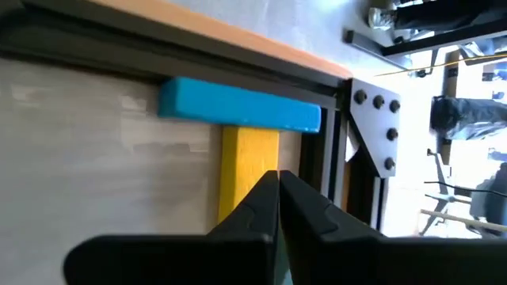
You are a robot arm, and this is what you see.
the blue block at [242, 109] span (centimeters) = 8.5
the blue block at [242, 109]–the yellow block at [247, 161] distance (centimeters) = 2.7
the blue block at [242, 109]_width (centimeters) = 1.7
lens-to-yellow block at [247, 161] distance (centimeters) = 12.9
